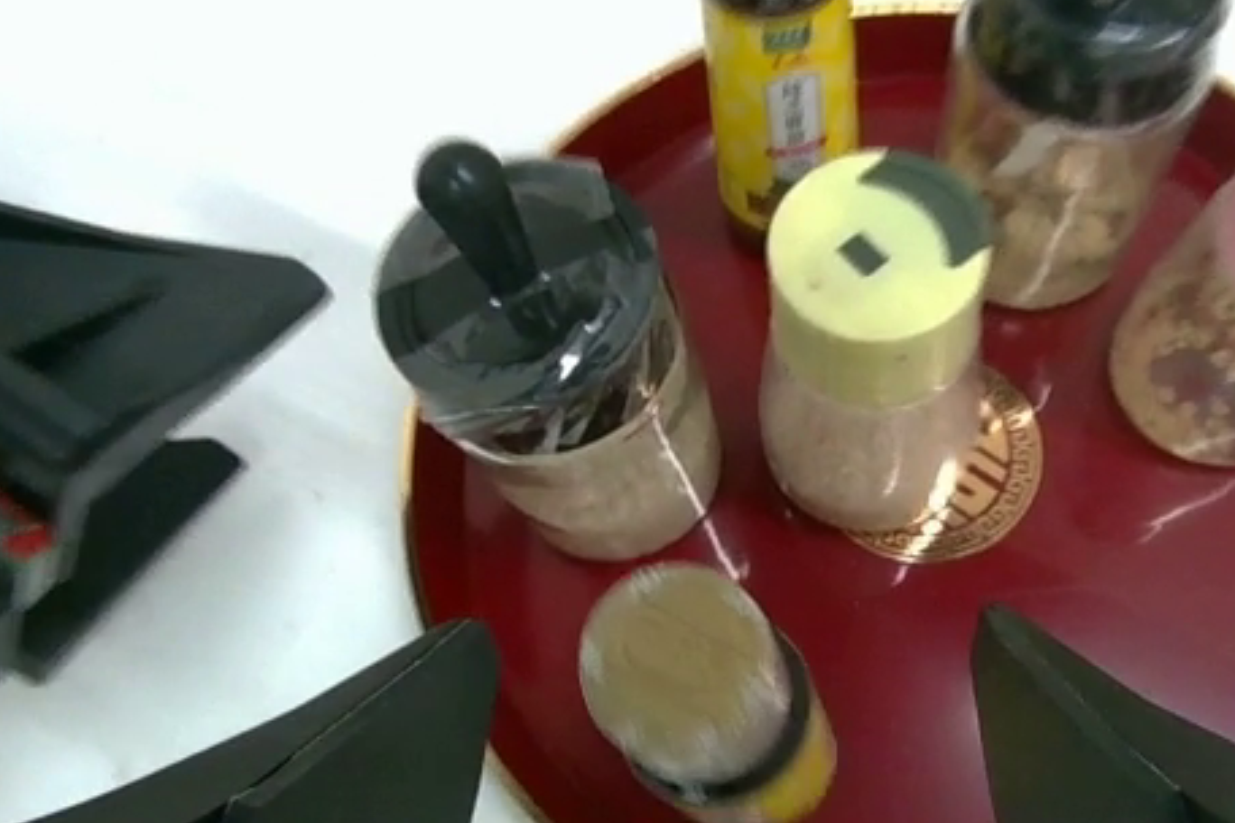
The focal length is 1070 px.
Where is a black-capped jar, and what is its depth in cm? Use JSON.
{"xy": [1087, 74], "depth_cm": 24.2}
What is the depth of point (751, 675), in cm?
15.0
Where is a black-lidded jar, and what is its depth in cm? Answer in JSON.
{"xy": [532, 358], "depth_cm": 21.7}
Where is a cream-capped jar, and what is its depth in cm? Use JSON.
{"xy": [870, 331], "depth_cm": 21.7}
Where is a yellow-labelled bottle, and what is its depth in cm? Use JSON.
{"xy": [781, 6], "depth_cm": 25.0}
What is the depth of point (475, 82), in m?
0.382
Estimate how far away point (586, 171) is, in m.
0.231
